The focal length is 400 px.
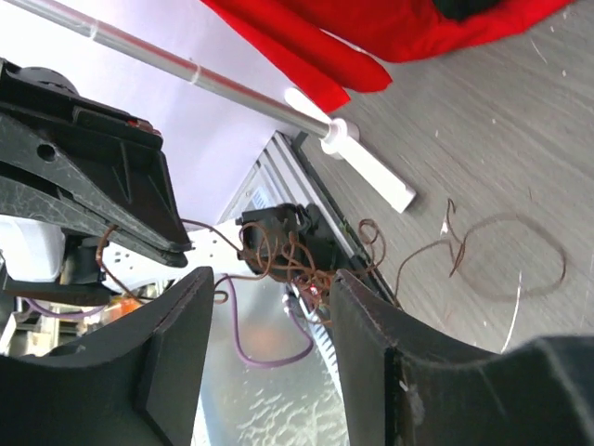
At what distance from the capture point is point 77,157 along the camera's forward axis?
205mm

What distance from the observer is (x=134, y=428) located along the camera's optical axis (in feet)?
0.224

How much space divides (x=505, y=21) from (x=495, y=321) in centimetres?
32.2

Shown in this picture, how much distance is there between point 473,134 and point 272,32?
253mm

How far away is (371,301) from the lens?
4.18 inches

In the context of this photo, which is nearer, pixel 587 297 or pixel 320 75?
pixel 587 297

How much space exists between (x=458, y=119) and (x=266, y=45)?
24.7 centimetres

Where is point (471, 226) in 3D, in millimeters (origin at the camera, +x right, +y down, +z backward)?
(188, 4, -441)

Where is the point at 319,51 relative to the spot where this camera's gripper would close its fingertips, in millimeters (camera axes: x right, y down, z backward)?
(32, -189, -250)

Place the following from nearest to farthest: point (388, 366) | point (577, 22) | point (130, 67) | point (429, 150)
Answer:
point (388, 366), point (577, 22), point (429, 150), point (130, 67)

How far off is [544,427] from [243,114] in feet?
2.481

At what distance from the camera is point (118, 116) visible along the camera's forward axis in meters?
0.223

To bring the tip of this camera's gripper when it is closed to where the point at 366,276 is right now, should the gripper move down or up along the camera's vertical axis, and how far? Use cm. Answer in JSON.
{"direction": "down", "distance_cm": 5.1}

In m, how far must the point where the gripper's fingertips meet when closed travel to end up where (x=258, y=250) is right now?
0.341

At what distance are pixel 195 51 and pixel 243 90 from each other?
195mm

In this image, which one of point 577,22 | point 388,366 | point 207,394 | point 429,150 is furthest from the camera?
point 207,394

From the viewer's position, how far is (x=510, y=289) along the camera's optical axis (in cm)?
39.5

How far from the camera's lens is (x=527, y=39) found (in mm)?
441

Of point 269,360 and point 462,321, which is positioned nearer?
point 462,321

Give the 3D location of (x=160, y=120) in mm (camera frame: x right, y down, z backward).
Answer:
(-241, -180, -695)

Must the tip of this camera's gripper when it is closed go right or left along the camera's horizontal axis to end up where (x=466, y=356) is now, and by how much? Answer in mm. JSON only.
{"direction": "right", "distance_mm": 39}

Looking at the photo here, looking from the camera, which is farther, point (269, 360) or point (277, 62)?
point (269, 360)

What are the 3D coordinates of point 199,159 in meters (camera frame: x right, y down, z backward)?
(-0.192, -0.124, -0.778)

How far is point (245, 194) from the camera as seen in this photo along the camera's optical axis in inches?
32.72

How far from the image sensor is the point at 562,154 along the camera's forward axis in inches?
15.28

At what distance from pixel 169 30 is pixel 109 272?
14.68 inches

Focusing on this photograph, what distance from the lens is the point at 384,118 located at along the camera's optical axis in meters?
0.578
